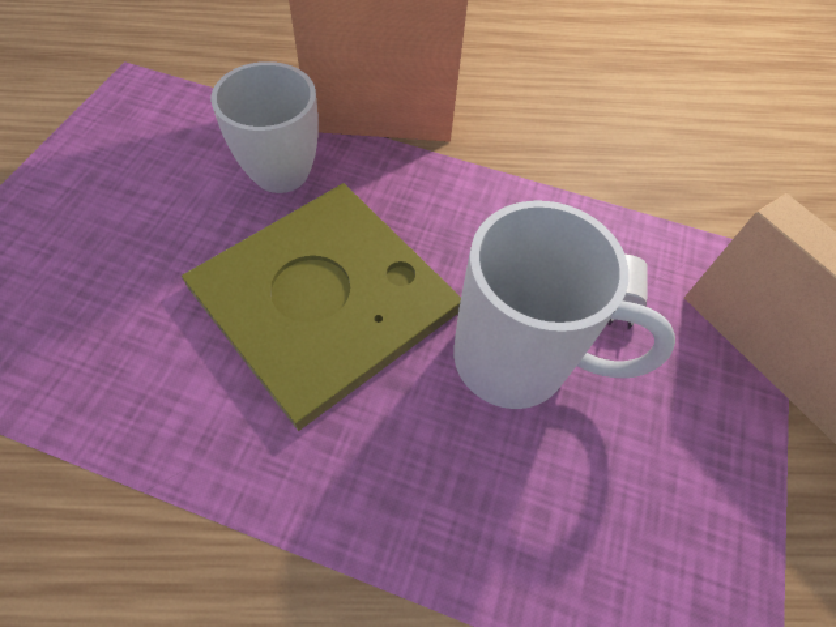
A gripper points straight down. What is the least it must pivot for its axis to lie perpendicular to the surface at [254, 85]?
Approx. 88 degrees.
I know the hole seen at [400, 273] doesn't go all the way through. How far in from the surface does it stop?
Approx. 6 mm.
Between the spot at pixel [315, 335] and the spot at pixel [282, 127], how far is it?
Approx. 134 mm.
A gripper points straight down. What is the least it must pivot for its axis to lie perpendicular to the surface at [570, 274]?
Approx. 89 degrees.
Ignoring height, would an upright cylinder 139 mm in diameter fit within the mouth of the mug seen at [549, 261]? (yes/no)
No.
